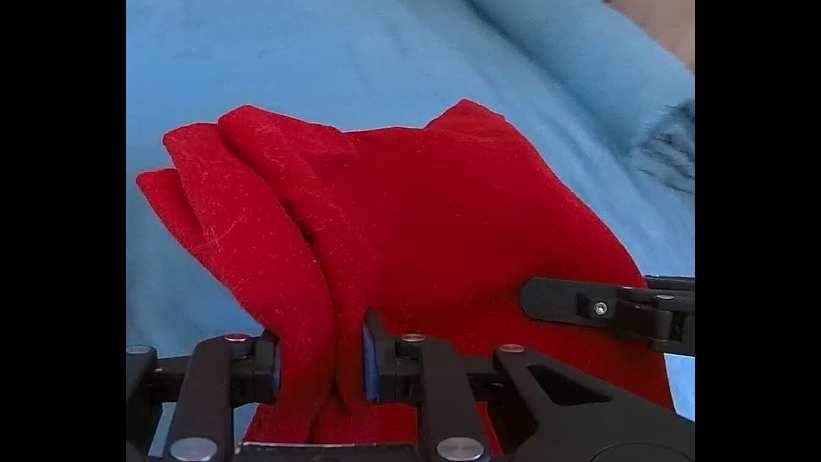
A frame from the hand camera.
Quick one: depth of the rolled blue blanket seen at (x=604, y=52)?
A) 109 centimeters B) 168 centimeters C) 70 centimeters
C)

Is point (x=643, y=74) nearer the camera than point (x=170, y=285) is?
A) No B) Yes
A)

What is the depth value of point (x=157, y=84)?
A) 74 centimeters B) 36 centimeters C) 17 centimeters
B)

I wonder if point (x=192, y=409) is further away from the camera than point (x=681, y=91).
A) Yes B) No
B)

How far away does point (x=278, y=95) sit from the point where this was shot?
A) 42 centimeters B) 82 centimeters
A)

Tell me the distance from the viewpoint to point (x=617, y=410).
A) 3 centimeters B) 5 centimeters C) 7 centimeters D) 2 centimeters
C)

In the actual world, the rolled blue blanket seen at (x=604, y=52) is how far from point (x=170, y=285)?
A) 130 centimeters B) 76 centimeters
B)

